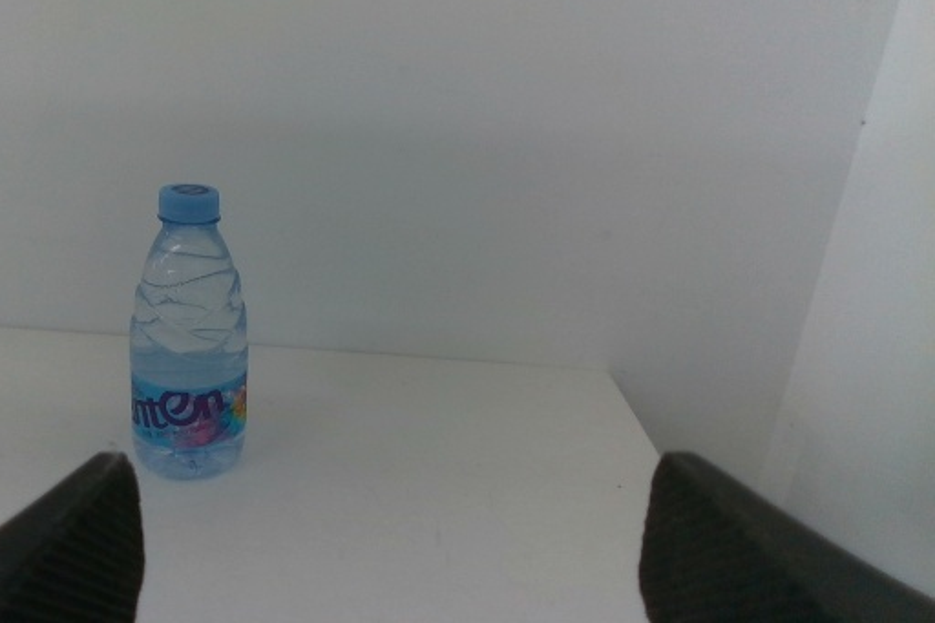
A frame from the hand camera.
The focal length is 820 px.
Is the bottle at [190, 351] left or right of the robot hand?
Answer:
left
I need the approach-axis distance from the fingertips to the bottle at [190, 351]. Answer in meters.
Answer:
0.308 meters
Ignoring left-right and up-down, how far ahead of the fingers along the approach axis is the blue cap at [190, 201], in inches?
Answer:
12.6 inches
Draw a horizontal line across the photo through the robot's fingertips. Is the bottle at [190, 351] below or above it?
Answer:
above
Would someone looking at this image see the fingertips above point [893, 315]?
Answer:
no
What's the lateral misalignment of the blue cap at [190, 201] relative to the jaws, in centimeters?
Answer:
left: 9.2 centimeters
